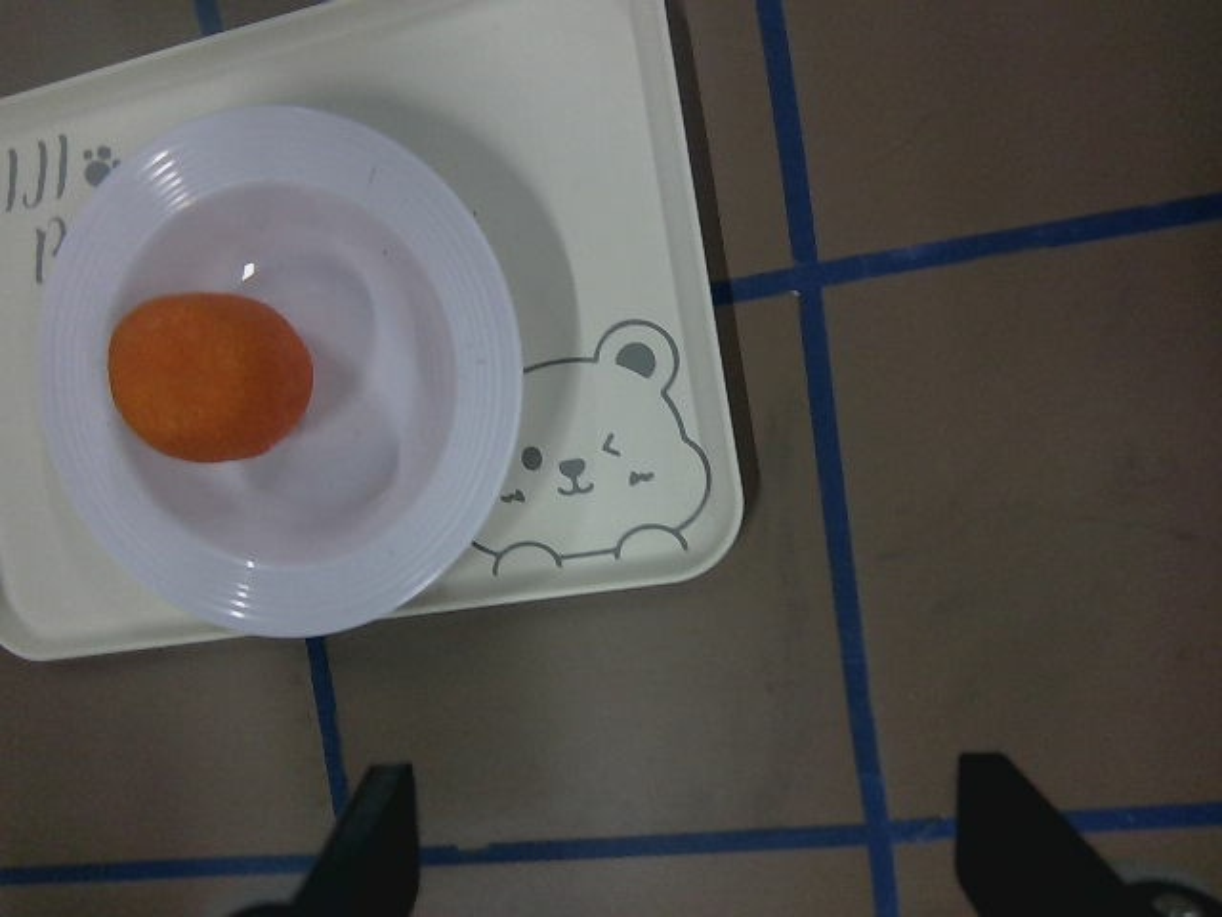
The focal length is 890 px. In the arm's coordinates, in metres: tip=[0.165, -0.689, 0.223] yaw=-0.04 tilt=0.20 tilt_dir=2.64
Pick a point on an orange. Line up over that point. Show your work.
Orange: pixel (210, 367)
Spot straight below the gripper: (740, 581)
Error right in the image ≈ -0.193 m
Error up in the image ≈ 0.092 m
Image right, in the arm's axes = (cos(yaw), sin(yaw)) = (cos(-0.04), sin(-0.04)) = (0.999, -0.040)
Image up, in the arm's axes = (-sin(yaw), cos(yaw)) = (0.040, 0.999)
Move = error right * image right + error up * image up = -0.193 * (0.999, -0.040) + 0.092 * (0.040, 0.999) = (-0.189, 0.100) m
New position = tip + move = (0.165, -0.689) + (-0.189, 0.100) = (-0.024, -0.589) m
Length of the move = sqrt((-0.189)^2 + 0.100^2) = 0.214 m
Lined up already (within 0.02 m)? 0.214 >= 0.02, so no
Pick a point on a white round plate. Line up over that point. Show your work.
White round plate: pixel (291, 209)
Spot straight below the gripper: (740, 581)
Error right in the image ≈ -0.183 m
Error up in the image ≈ 0.162 m
Image right, in the arm's axes = (cos(yaw), sin(yaw)) = (cos(-0.04), sin(-0.04)) = (0.999, -0.040)
Image up, in the arm's axes = (-sin(yaw), cos(yaw)) = (0.040, 0.999)
Move = error right * image right + error up * image up = -0.183 * (0.999, -0.040) + 0.162 * (0.040, 0.999) = (-0.176, 0.169) m
New position = tip + move = (0.165, -0.689) + (-0.176, 0.169) = (-0.011, -0.520) m
Length of the move = sqrt((-0.176)^2 + 0.169^2) = 0.244 m
Lined up already (within 0.02 m)? 0.244 >= 0.02, so no
